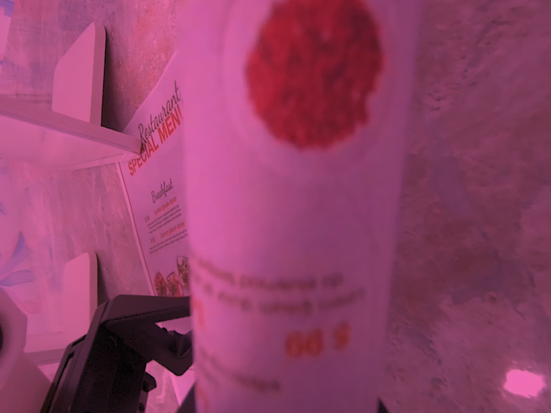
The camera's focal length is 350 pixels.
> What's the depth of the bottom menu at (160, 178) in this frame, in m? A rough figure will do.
about 0.27 m
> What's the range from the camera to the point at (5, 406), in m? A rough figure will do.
about 0.17 m
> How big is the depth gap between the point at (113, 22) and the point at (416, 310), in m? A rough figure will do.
about 0.15 m
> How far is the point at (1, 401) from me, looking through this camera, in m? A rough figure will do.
about 0.16 m
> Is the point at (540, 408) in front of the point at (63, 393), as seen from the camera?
yep
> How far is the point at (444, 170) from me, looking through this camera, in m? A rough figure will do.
about 0.11 m
